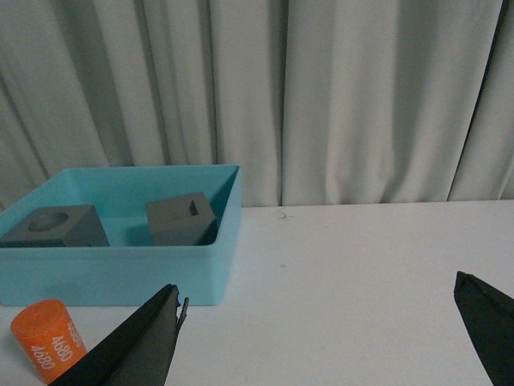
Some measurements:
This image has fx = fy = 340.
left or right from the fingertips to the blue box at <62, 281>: left
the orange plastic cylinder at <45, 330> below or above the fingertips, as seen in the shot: below
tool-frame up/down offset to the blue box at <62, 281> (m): down by 0.218
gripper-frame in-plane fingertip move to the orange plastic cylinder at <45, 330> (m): left by 0.228 / down by 0.191
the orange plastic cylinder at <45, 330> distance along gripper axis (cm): 14.6
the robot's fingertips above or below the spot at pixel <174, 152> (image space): below
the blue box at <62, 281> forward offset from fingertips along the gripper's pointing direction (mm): 244
